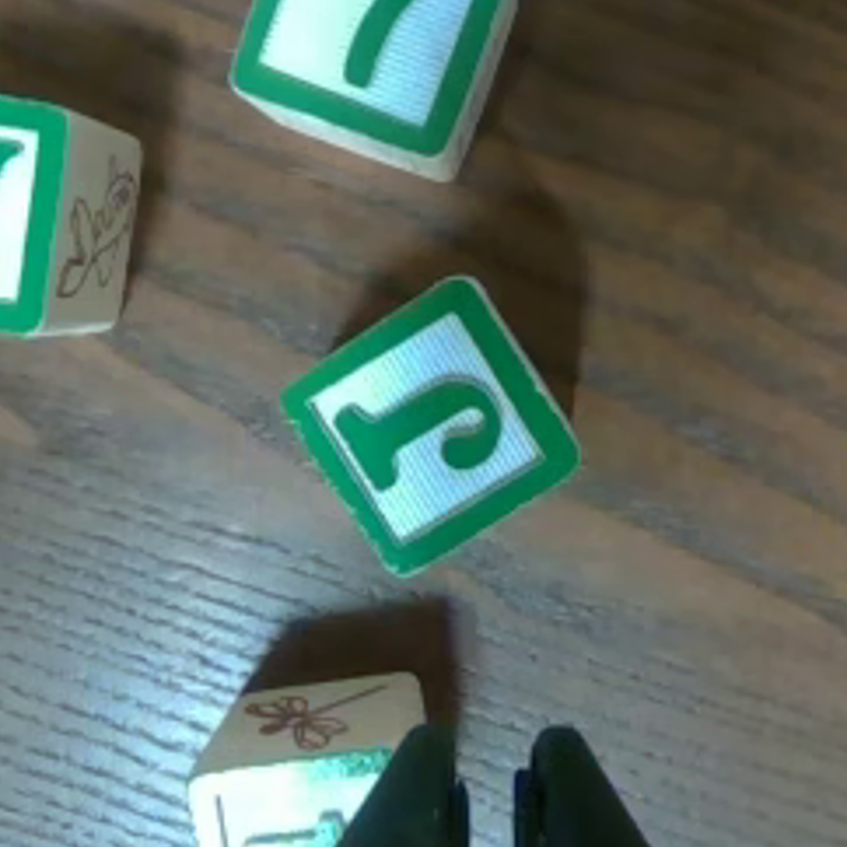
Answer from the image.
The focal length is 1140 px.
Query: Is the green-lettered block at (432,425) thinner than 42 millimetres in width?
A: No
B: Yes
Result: B
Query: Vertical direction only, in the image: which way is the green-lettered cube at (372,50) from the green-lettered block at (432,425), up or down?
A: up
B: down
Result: A
